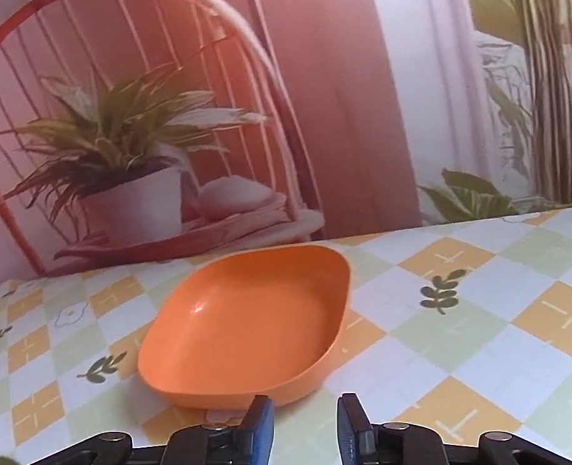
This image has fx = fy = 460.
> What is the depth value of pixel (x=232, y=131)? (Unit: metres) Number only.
0.501
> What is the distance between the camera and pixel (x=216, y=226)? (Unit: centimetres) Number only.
56.3
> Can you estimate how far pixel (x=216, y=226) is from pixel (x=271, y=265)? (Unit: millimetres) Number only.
211
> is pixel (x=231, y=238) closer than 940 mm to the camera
yes
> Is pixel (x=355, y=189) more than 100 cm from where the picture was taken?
no
